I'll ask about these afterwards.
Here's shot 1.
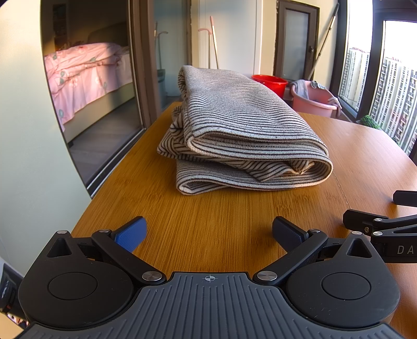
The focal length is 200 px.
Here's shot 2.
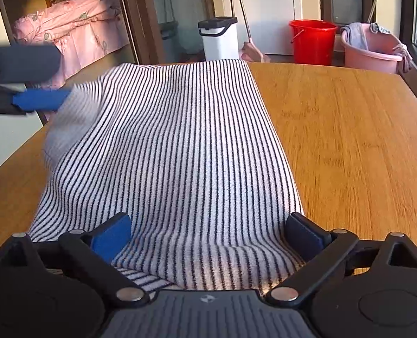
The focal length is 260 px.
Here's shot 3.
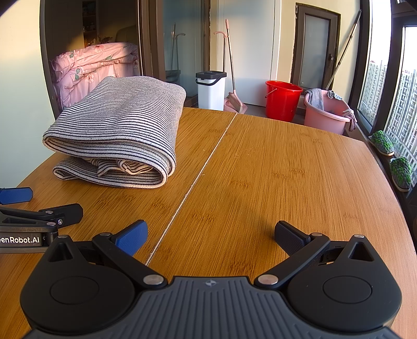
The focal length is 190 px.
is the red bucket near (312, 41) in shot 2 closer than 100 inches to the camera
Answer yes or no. Yes
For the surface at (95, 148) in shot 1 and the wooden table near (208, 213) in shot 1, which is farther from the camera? The surface at (95, 148) in shot 1
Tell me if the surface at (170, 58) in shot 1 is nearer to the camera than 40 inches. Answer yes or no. No
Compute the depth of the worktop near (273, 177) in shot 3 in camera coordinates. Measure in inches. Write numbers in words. Eight inches
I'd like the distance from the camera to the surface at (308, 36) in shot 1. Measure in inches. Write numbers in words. Fifty-five inches
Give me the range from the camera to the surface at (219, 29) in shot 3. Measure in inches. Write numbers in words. Sixty inches
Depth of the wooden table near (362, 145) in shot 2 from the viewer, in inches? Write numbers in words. Nine inches
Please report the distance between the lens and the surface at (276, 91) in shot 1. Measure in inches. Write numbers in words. Sixty-one inches
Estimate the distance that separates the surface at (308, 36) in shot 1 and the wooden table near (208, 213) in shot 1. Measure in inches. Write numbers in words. Eighty-two inches
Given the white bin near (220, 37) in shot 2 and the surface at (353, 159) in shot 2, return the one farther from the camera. The white bin near (220, 37) in shot 2
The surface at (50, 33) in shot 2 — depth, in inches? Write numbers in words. Forty-six inches
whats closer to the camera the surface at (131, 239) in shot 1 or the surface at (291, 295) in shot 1 The surface at (291, 295) in shot 1
